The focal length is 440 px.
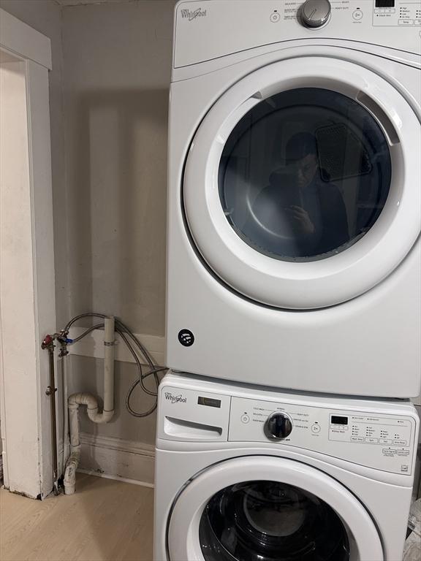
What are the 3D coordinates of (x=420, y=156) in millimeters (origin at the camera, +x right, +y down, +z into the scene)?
(438, -258, 918)

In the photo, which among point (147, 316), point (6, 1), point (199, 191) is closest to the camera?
point (199, 191)

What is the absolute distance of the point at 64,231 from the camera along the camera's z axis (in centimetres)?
182

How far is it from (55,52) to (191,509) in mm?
1632

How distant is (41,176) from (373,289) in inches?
49.0

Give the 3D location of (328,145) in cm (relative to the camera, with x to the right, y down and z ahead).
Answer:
(28, -32, 103)

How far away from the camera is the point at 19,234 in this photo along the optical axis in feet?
5.37

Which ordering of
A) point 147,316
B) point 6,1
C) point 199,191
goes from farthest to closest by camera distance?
point 147,316 → point 6,1 → point 199,191

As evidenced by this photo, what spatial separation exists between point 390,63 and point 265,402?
2.62 ft

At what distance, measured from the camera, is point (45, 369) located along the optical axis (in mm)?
1751

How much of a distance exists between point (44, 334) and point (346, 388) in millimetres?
1200

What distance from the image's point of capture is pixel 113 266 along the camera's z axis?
180 centimetres

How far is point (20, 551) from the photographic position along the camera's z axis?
1.56 m

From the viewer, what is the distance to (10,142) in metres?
1.58

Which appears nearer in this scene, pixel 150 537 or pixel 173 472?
pixel 173 472

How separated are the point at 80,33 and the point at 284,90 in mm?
1056

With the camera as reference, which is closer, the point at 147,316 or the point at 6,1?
the point at 6,1

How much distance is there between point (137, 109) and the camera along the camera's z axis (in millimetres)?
1664

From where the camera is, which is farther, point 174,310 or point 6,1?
point 6,1

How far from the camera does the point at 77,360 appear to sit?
1.92 meters

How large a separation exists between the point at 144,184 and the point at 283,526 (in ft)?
4.08

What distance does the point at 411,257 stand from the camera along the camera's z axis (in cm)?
96

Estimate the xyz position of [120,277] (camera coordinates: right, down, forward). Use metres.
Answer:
(-0.37, -0.01, 1.80)
